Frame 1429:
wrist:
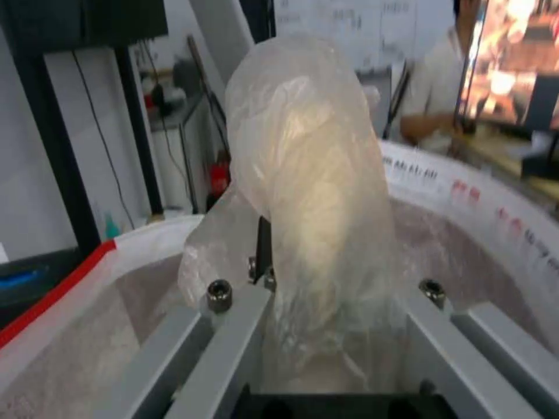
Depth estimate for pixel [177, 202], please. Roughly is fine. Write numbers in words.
six feet

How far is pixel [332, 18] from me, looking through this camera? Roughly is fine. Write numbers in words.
eight feet

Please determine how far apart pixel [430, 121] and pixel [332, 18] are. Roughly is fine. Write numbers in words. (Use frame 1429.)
four feet

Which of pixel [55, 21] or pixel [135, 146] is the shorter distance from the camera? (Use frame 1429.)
pixel [55, 21]

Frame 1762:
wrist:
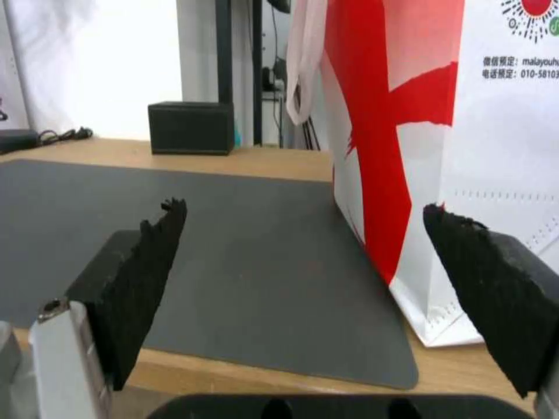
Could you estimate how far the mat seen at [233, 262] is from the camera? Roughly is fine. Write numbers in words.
one foot

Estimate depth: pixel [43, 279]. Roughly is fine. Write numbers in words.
one foot

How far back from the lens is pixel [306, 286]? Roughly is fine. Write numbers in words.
one foot

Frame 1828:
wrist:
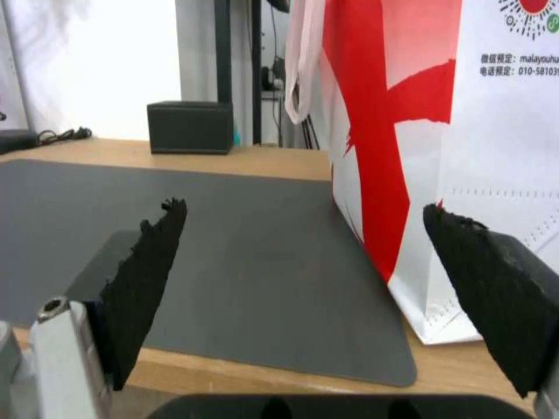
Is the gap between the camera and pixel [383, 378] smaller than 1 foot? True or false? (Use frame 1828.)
true

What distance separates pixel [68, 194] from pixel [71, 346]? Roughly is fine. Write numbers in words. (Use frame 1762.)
two feet

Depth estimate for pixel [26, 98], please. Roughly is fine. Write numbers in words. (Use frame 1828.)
three feet

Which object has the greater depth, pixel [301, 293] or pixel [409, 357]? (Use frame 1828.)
pixel [301, 293]

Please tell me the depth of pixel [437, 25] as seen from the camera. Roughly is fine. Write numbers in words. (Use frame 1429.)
nine feet

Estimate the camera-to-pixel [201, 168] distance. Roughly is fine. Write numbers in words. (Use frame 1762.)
two feet

